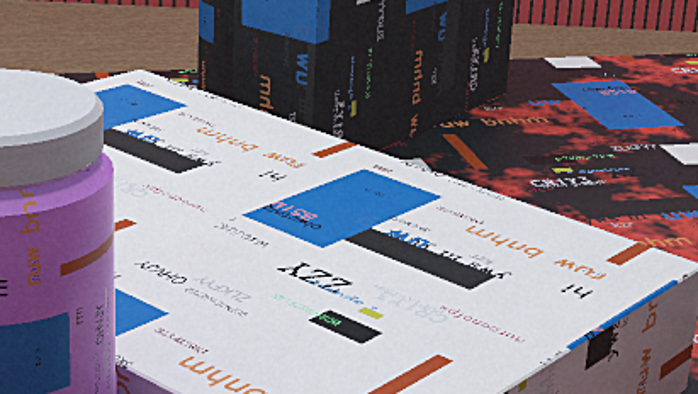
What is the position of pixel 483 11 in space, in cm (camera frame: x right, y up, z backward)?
(7.8, 10.9, -84.2)

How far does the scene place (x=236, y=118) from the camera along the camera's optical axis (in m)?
0.667

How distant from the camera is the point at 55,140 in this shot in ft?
1.246

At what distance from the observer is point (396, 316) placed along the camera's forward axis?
49.0 centimetres

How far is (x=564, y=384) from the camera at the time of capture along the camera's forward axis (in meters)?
0.478

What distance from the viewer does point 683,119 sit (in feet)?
2.847

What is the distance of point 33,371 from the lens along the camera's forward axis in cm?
39.7

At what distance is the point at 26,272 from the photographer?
0.385 meters

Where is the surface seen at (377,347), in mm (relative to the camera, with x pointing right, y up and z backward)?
(9, -49, -469)

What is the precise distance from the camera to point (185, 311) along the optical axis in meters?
0.486

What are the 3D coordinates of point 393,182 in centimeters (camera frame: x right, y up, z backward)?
(1.8, 0.6, -60.3)

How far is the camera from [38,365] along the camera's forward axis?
39.7cm
